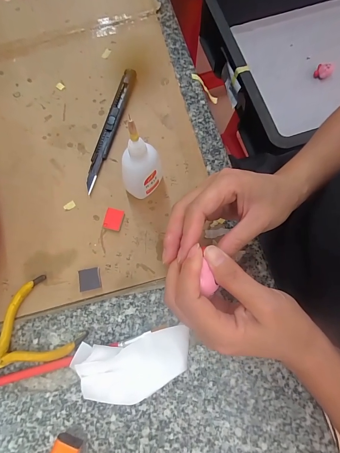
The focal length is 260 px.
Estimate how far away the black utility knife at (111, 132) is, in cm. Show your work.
Opposite edges: (133, 69), (87, 191)
Physical span across the line of sight: about 15.2 cm
Apparent span = sqrt((133 - 87)^2 + (191 - 69)^2) = 130 px
Depth = focal length * physical span / apparent span = 260 * 15.2 / 130 = 30.4 cm
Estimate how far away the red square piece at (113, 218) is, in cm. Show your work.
Opposite edges: (116, 209), (110, 230)
Physical span across the line of sight: about 2.4 cm
Apparent span = sqrt((116 - 110)^2 + (230 - 209)^2) = 22 px
Depth = focal length * physical span / apparent span = 260 * 2.4 / 22 = 28.4 cm
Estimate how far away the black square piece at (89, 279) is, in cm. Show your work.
Opposite edges: (87, 268), (91, 290)
Physical span across the line of sight: about 2.2 cm
Apparent span = sqrt((91 - 87)^2 + (290 - 268)^2) = 22 px
Depth = focal length * physical span / apparent span = 260 * 2.2 / 22 = 26.0 cm
